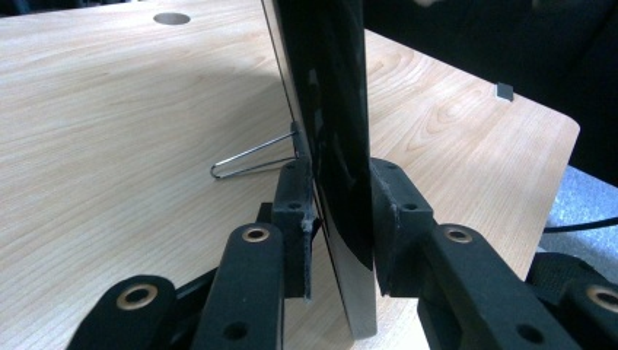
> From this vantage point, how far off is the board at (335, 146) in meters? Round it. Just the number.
0.08
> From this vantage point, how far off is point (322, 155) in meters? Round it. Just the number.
0.08
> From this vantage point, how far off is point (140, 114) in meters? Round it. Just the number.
0.29
